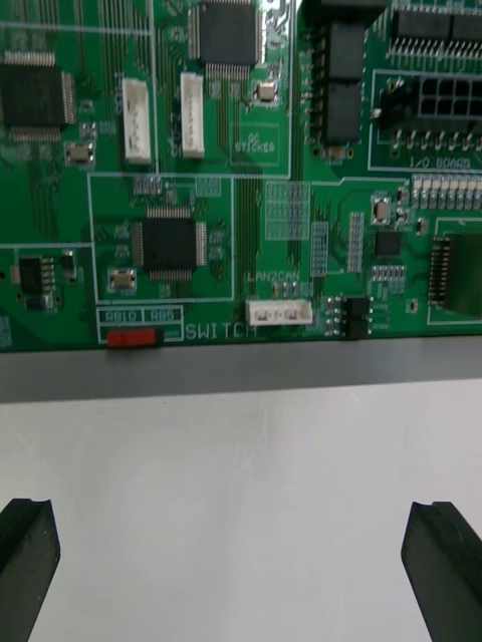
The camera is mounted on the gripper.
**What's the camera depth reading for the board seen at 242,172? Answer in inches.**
2.9 inches

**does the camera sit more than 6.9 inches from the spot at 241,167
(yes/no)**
no

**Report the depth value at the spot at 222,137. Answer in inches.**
2.9 inches

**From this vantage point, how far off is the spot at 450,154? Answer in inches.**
3.1 inches

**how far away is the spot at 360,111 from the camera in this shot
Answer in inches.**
2.8 inches

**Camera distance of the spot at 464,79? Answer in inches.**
2.8 inches

